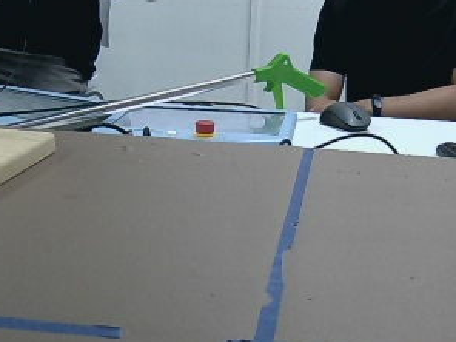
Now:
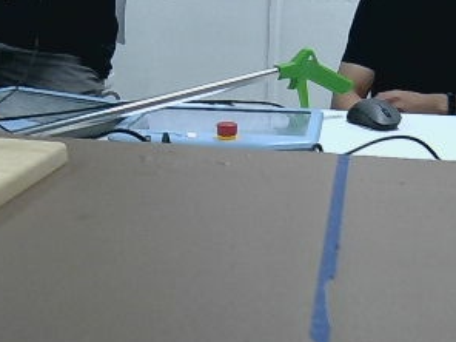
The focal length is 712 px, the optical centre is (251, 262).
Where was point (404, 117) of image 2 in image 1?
[373, 120]
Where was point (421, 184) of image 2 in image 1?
[376, 173]
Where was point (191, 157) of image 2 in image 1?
[169, 149]
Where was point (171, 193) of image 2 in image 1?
[150, 178]
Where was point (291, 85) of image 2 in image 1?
[268, 88]
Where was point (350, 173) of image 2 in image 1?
[313, 164]
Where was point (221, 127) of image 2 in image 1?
[199, 125]
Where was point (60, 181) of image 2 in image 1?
[49, 166]
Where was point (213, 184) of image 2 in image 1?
[188, 171]
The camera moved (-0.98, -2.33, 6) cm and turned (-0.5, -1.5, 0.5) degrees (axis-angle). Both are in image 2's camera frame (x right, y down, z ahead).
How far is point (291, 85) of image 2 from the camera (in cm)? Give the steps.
In image 1: (268, 88)
Lens distortion: small
With the camera's turn undone = (268, 88) rotated by (0.5, 1.5, -0.5) degrees = (285, 81)
Disparity in x = 285 - 291 = -6 px, too small to triangulate
Depth ≈ 120.4 cm
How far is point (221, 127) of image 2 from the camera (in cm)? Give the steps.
In image 1: (199, 125)
Lens distortion: small
With the camera's turn undone = (199, 125) rotated by (0.5, 1.5, -0.5) degrees = (216, 119)
Disparity in y = 119 - 127 = -8 px, too small to triangulate
Depth ≈ 97.1 cm
